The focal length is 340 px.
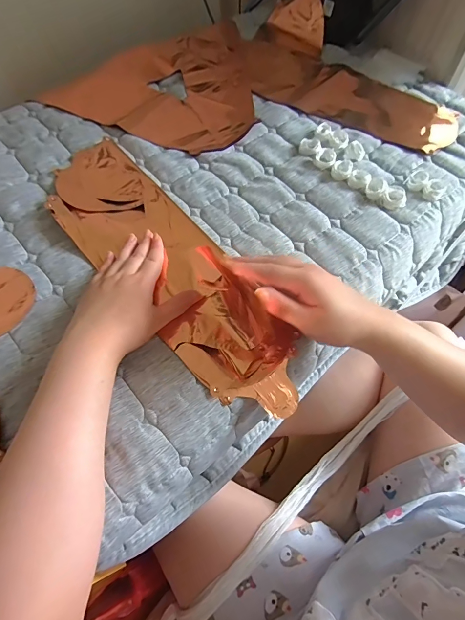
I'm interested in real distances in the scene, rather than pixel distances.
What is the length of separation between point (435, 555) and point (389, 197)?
1.359 ft

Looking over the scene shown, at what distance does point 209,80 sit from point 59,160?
0.918ft

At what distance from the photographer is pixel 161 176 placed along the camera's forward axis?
1.674 feet

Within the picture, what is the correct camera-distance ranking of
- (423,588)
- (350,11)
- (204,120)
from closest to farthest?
(423,588) → (204,120) → (350,11)

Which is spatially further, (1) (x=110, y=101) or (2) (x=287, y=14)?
(2) (x=287, y=14)

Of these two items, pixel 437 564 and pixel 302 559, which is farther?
pixel 302 559

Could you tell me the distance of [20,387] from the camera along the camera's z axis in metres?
0.356

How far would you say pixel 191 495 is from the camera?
0.408 m

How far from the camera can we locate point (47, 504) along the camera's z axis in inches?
9.93

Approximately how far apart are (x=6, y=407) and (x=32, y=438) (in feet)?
0.315

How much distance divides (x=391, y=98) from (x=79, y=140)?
501 mm

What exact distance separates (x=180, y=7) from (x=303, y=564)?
101.8 centimetres

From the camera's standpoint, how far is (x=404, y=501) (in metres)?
0.479

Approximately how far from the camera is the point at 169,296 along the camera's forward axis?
16.24 inches

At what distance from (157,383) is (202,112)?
43.9cm

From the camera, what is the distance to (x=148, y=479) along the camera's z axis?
1.046ft

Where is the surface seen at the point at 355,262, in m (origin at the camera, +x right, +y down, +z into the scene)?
(0.154, -0.056, 0.426)

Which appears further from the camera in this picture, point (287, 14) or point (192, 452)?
point (287, 14)

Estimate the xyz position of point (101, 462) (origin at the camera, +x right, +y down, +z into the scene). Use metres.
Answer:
(-0.115, 0.137, 0.301)

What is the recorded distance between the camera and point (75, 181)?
1.633 ft

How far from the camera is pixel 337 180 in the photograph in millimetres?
497

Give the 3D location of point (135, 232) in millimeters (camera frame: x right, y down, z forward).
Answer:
(-121, -94, 455)

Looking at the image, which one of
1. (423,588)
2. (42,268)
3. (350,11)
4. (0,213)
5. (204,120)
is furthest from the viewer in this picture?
(350,11)
